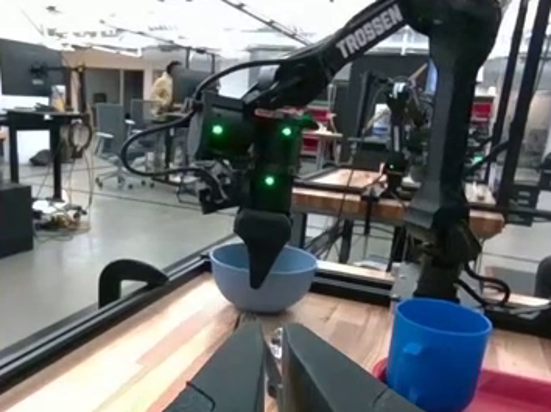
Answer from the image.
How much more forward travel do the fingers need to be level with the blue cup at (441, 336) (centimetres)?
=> 29.9 centimetres.
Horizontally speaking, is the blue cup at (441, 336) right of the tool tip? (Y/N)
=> Y.
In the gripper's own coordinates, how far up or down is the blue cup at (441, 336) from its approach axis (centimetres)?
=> 15.8 centimetres down.
